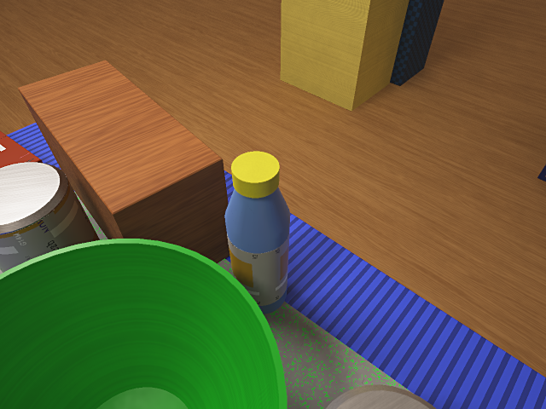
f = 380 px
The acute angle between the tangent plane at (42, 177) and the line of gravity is 90 deg.
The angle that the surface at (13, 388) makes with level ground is 62 deg.
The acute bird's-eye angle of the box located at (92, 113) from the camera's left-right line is 50 deg.
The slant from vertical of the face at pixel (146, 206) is 0 deg.
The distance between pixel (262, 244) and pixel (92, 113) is 7.7 in.
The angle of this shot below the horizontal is 46 deg.
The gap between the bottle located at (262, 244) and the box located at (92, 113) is 1.0 in.
